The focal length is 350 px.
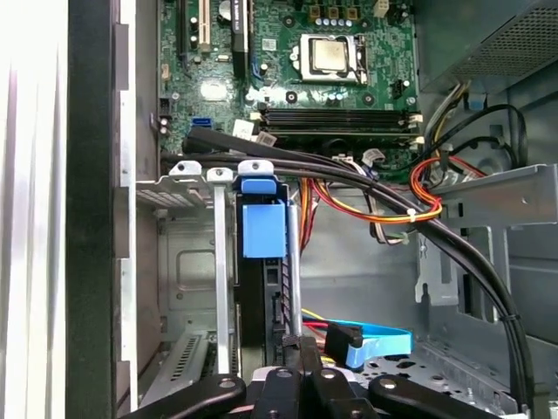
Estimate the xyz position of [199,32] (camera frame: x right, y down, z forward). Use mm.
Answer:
(-73, -164, 310)

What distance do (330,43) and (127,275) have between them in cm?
27.9

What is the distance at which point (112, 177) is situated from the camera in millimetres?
149

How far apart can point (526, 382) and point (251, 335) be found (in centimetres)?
16.0

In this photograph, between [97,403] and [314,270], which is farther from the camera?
[314,270]

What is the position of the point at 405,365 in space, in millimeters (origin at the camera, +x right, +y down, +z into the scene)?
(97, 116, 263)

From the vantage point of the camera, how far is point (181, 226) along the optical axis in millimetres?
316

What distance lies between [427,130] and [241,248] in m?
0.25

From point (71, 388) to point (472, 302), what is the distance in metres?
0.33

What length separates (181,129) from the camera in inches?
12.10

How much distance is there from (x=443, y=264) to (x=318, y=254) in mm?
109

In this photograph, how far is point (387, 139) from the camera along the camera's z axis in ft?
0.99

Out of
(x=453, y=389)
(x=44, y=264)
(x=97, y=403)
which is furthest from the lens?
(x=44, y=264)

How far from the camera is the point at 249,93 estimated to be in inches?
12.42

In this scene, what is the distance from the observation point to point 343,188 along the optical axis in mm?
335

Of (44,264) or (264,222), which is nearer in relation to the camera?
(264,222)

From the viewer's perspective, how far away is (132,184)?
15.6 cm

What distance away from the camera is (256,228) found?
0.555ft

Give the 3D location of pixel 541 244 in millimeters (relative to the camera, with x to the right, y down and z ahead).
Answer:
(195, 23, 253)

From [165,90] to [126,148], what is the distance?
0.18 metres

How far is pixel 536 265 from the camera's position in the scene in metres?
0.26

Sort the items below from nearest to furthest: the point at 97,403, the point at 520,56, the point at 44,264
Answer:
1. the point at 97,403
2. the point at 520,56
3. the point at 44,264

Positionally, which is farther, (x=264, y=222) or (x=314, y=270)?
(x=314, y=270)
